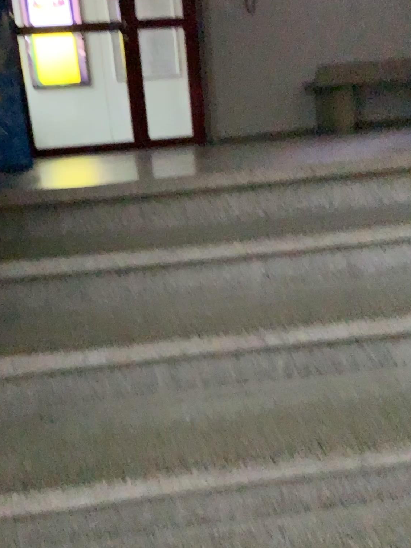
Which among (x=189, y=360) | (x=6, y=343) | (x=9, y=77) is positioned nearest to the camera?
(x=189, y=360)

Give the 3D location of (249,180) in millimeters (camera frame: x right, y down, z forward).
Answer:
(142, -303, 1903)

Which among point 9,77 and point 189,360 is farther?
point 9,77

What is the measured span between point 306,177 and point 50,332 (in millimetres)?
966

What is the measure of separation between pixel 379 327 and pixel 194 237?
2.06ft

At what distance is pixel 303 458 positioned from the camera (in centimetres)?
118

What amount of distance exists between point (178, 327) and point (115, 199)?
1.91 feet

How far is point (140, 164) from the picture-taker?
2186 mm

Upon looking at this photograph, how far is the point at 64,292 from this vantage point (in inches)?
66.5

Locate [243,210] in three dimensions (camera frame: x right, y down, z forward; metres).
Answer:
(0.12, -0.21, 1.90)

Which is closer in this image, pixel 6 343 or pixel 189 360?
pixel 189 360

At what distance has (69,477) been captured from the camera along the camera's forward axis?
117 centimetres

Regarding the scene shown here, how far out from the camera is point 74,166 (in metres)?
2.73

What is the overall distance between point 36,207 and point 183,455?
1.13 meters

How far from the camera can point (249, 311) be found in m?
1.57

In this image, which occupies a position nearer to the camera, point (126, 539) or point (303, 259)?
point (126, 539)

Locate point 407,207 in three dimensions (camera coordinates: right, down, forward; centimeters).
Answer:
(63, -21, 183)

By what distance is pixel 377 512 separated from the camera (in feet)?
3.93

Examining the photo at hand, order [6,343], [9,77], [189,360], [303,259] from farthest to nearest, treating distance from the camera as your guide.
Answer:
[9,77], [303,259], [6,343], [189,360]

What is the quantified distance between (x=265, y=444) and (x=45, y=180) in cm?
198

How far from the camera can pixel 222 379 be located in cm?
143

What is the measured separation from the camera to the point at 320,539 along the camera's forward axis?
1.15 m

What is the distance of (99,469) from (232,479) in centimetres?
27
